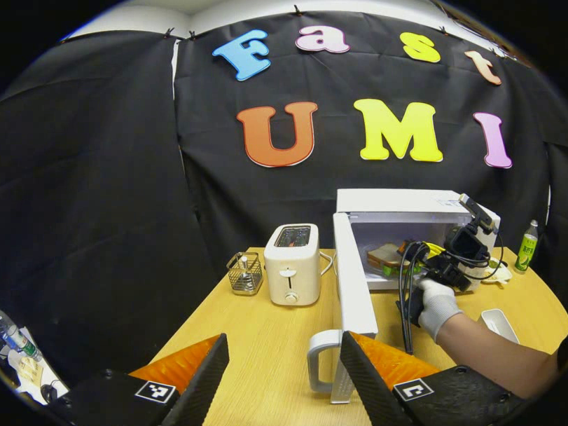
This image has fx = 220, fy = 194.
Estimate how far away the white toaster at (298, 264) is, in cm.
47.3
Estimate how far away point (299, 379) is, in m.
0.32
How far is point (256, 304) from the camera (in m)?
0.53
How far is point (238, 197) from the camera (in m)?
0.82
